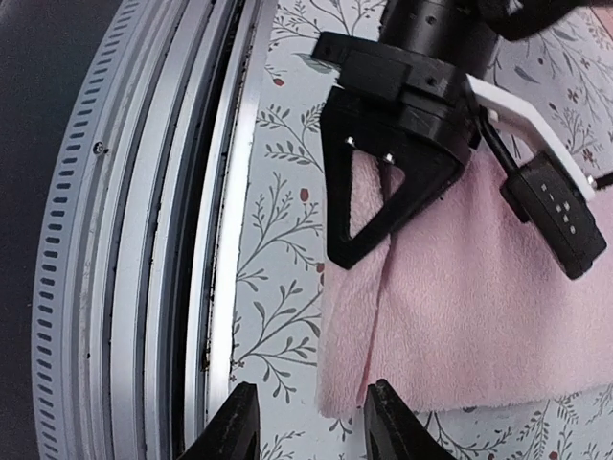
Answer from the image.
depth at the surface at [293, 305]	18.7cm
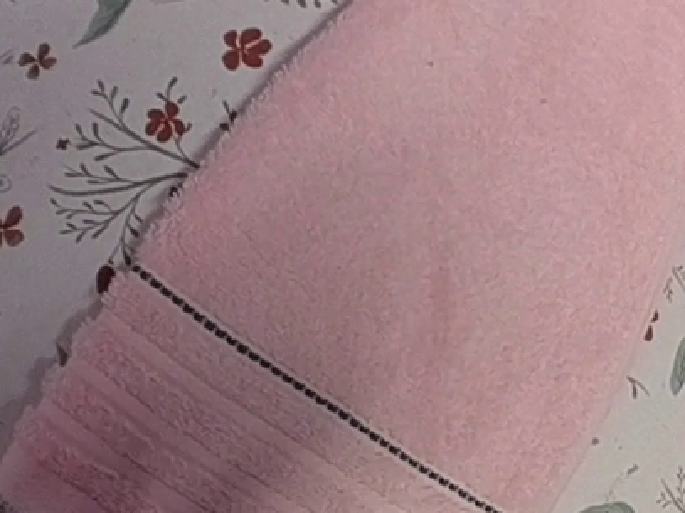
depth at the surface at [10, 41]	15.9cm
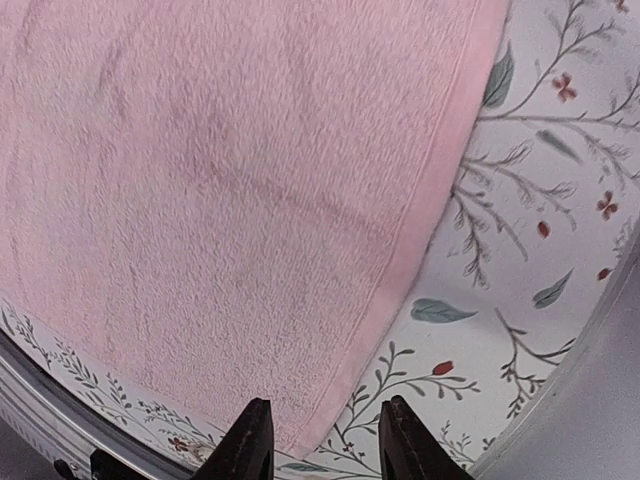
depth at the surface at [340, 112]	13.8cm
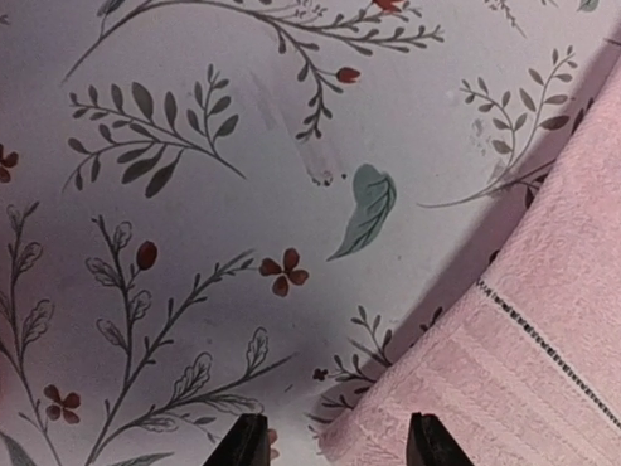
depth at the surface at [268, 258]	11.6cm
